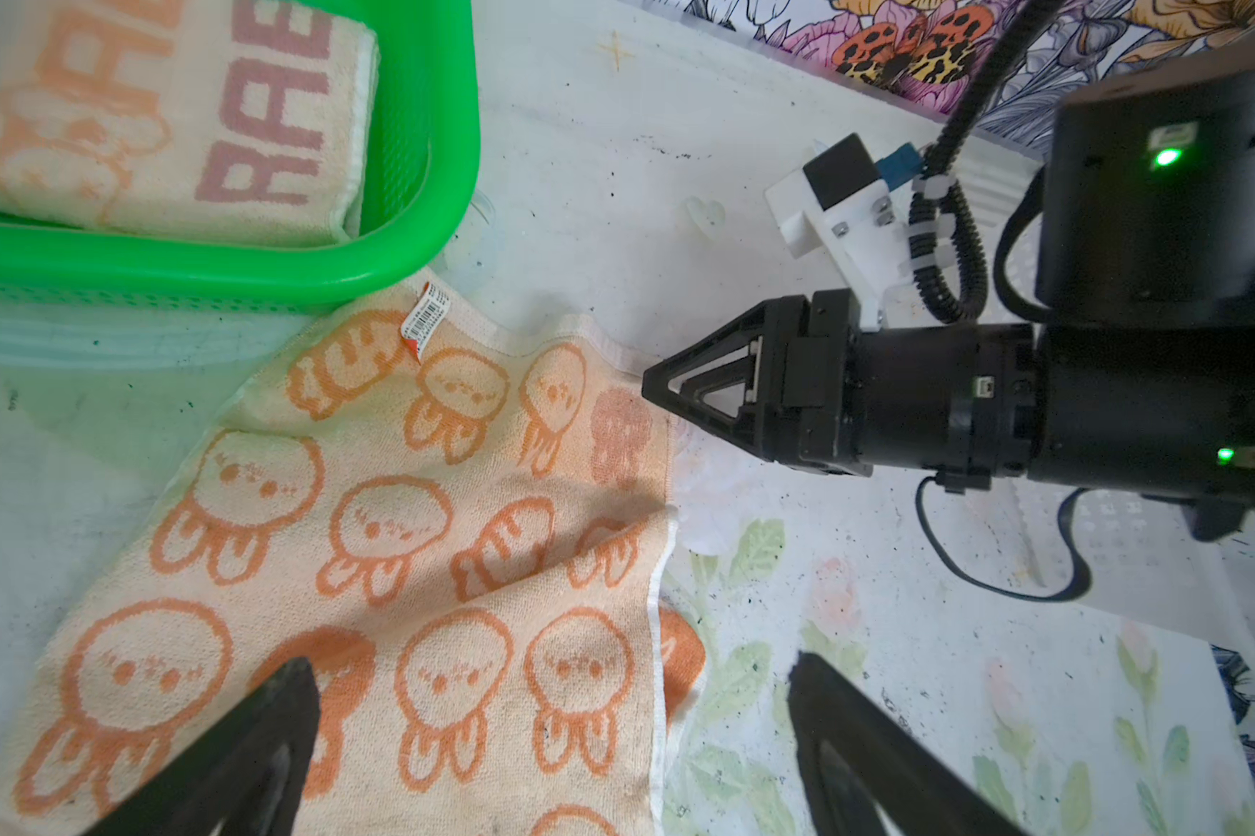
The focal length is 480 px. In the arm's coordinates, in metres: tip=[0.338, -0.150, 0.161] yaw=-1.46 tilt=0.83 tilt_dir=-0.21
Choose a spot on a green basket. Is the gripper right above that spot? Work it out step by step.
Green basket: at (85, 272)
Spot straight below the gripper: (457, 632)
Gap right in the picture: about -0.115 m
Gap up in the picture: about 0.093 m
Picture right, in the arm's axes = (cos(yaw), sin(yaw)) = (cos(-1.46), sin(-1.46)) = (0.111, -0.994)
Picture up, in the arm's axes = (-sin(yaw), cos(yaw)) = (0.994, 0.111)
Move = gap right * picture right + gap up * picture up = -0.115 * (0.111, -0.994) + 0.093 * (0.994, 0.111) = (0.080, 0.125) m
Target = tip + move = (0.338, -0.150) + (0.080, 0.125) = (0.418, -0.025) m
Length of the move = sqrt(0.080^2 + 0.125^2) = 0.148 m
Lined up (within 0.02 m)? 0.148 >= 0.02, so no
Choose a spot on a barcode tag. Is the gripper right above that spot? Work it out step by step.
Barcode tag: at (423, 319)
Spot straight below the gripper: (457, 632)
Gap right in the picture: about -0.024 m
Gap up in the picture: about 0.138 m
Picture right, in the arm's axes = (cos(yaw), sin(yaw)) = (cos(-1.46), sin(-1.46)) = (0.111, -0.994)
Picture up, in the arm's axes = (-sin(yaw), cos(yaw)) = (0.994, 0.111)
Move = gap right * picture right + gap up * picture up = -0.024 * (0.111, -0.994) + 0.138 * (0.994, 0.111) = (0.135, 0.039) m
Target = tip + move = (0.338, -0.150) + (0.135, 0.039) = (0.473, -0.111) m
Length of the move = sqrt(0.135^2 + 0.039^2) = 0.141 m
Lined up (within 0.02 m)? 0.141 >= 0.02, so no
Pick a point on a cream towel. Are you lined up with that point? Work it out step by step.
Cream towel: at (152, 117)
Spot straight below the gripper: (457, 632)
Gap right in the picture: about -0.140 m
Gap up in the picture: about 0.192 m
Picture right, in the arm's axes = (cos(yaw), sin(yaw)) = (cos(-1.46), sin(-1.46)) = (0.111, -0.994)
Picture up, in the arm's axes = (-sin(yaw), cos(yaw)) = (0.994, 0.111)
Move = gap right * picture right + gap up * picture up = -0.140 * (0.111, -0.994) + 0.192 * (0.994, 0.111) = (0.175, 0.160) m
Target = tip + move = (0.338, -0.150) + (0.175, 0.160) = (0.513, 0.010) m
Length of the move = sqrt(0.175^2 + 0.160^2) = 0.237 m
Lined up (within 0.02 m)? 0.237 >= 0.02, so no
